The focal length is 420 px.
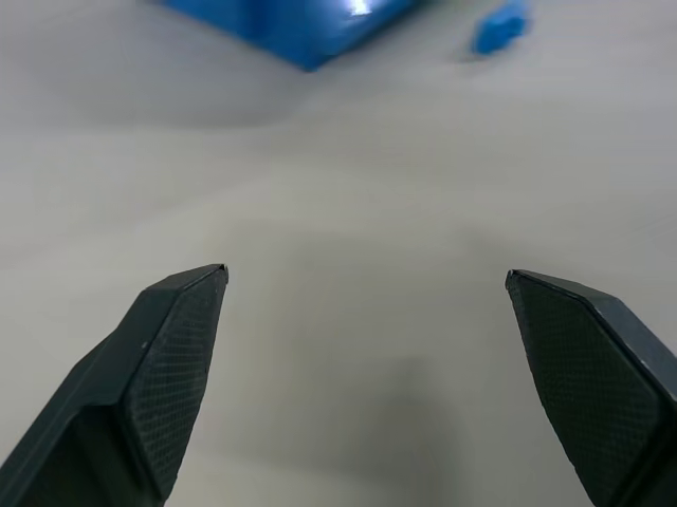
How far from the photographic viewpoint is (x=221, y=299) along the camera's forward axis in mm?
91

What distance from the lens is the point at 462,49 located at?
200mm

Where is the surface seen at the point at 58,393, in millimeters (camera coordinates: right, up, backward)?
(-39, -19, -57)

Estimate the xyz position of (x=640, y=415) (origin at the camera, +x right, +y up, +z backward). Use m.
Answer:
(0.043, -0.023, -0.059)

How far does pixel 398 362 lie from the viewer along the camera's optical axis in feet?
0.308

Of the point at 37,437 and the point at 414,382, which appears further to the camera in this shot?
the point at 414,382

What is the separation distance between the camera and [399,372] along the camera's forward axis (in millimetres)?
93

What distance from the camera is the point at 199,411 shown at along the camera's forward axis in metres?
0.079

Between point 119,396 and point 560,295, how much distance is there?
0.248ft

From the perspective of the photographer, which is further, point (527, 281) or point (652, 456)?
point (527, 281)

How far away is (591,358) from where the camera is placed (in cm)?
6.9

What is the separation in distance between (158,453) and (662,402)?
74 mm

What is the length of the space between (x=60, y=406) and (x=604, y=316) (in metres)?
0.084

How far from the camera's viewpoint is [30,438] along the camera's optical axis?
0.174ft

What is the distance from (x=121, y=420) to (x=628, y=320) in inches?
3.14

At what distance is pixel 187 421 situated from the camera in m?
0.074

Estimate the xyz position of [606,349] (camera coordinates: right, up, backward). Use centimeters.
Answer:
(4.3, -1.5, -6.6)

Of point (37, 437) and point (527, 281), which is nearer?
point (37, 437)

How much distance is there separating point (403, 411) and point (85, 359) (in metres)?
0.060

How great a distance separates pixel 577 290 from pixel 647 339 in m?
0.015

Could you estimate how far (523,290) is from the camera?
92 mm
